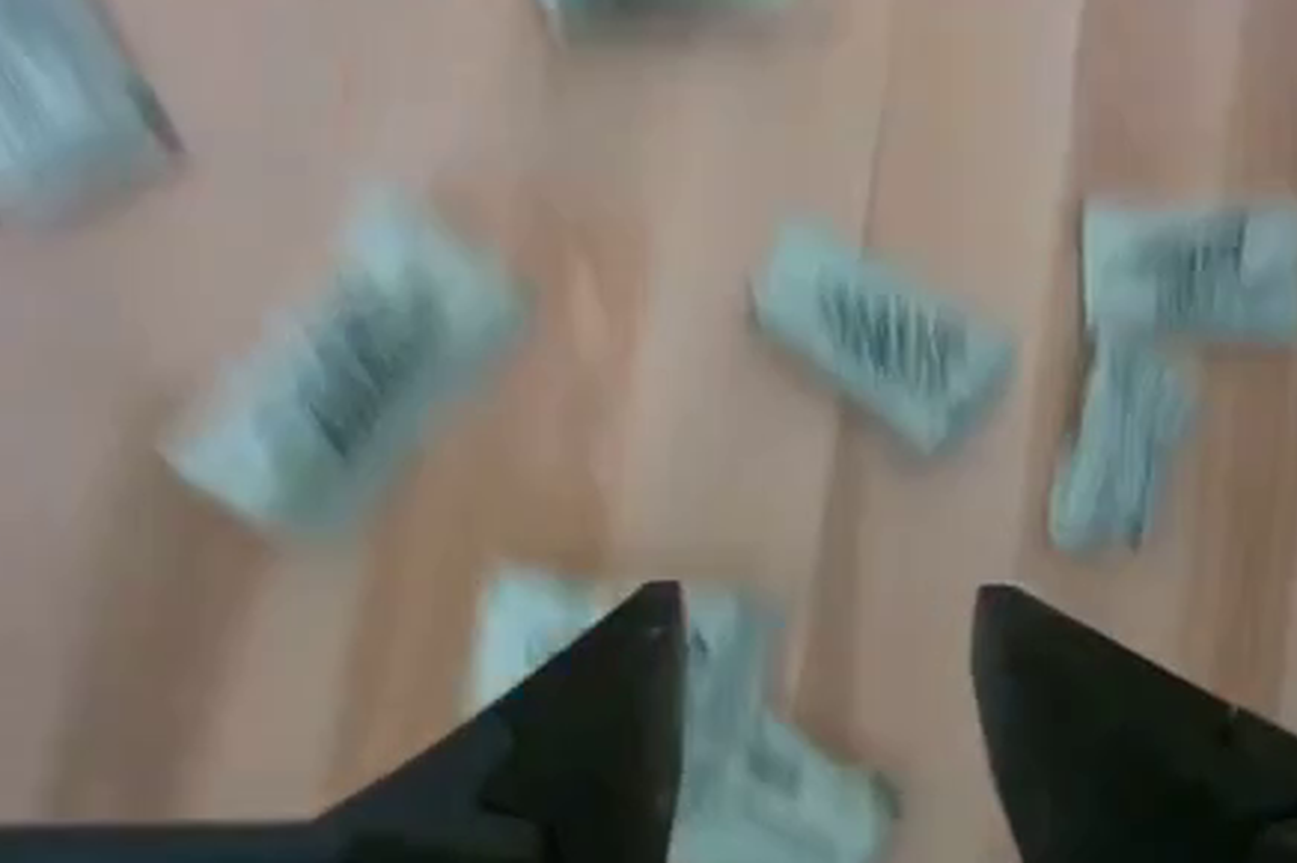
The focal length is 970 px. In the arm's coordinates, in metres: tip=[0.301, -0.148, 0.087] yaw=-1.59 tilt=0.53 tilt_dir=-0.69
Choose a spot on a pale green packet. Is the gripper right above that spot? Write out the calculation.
Pale green packet: pixel (920, 361)
Where the gripper would land: (653, 581)
Error right in the picture ≈ 0.055 m
Error up in the picture ≈ 0.044 m
Picture right, in the arm's axes = (cos(yaw), sin(yaw)) = (cos(-1.59), sin(-1.59)) = (-0.019, -1.000)
Picture up, in the arm's axes = (-sin(yaw), cos(yaw)) = (1.000, -0.019)
Move = error right · picture right + error up · picture up = 0.055 · (-0.019, -1.000) + 0.044 · (1.000, -0.019) = (0.043, -0.056) m
New position = tip + move = (0.301, -0.148) + (0.043, -0.056) = (0.344, -0.204) m
Length of the move = √(0.043² + (-0.056)²) = 0.071 m
Lined up (within 0.02 m)? 0.071 ≥ 0.02, so no
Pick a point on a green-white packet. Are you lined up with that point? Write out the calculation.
Green-white packet: pixel (316, 418)
Where the gripper would land: (653, 581)
Error right in the picture ≈ -0.061 m
Error up in the picture ≈ 0.030 m
Picture right, in the arm's axes = (cos(yaw), sin(yaw)) = (cos(-1.59), sin(-1.59)) = (-0.019, -1.000)
Picture up, in the arm's axes = (-sin(yaw), cos(yaw)) = (1.000, -0.019)
Move = error right · picture right + error up · picture up = -0.061 · (-0.019, -1.000) + 0.030 · (1.000, -0.019) = (0.031, 0.060) m
New position = tip + move = (0.301, -0.148) + (0.031, 0.060) = (0.332, -0.088) m
Length of the move = √(0.031² + 0.060²) = 0.068 m
Lined up (within 0.02 m)? 0.068 ≥ 0.02, so no
